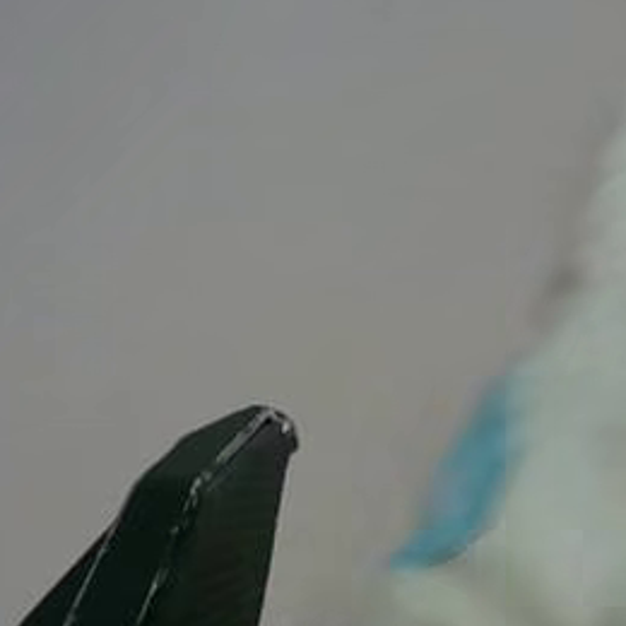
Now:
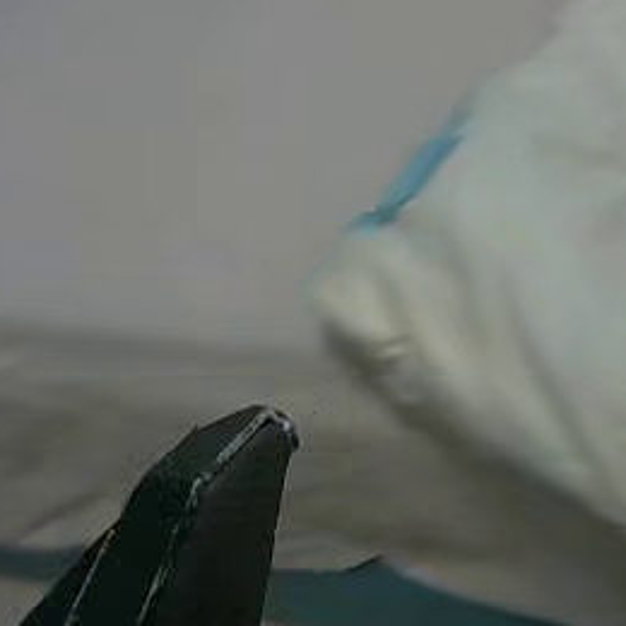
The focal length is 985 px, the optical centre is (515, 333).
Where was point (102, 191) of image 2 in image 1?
[65, 510]
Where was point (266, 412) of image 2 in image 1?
on the gripper
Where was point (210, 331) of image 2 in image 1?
out of view
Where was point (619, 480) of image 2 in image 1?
out of view
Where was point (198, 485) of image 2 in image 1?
on the gripper
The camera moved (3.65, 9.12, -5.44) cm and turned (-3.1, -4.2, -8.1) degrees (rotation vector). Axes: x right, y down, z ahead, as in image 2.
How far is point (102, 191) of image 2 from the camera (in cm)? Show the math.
Match in image 1: (65, 510)
Lens distortion: small
Without the rotation = (65, 510) rotated by (3.1, 4.2, 8.1) degrees = (136, 394)
Disparity in y = 394 - 191 = 203 px
Pixels from centre = 394 - 333 = 61 px
Depth = (focal length * move down - pixels from centre * move ahead) / disparity = (985 * 9.12 - 61 * (-5.44)) / 203 = (8983.2 - (-331.84)) / 203 = 9315.04 / 203 = 45.9 cm
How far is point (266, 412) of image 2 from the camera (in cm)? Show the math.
Match in image 1: it moves with the camera, so can't triangulate
Depth by eye ~ 10.5 cm
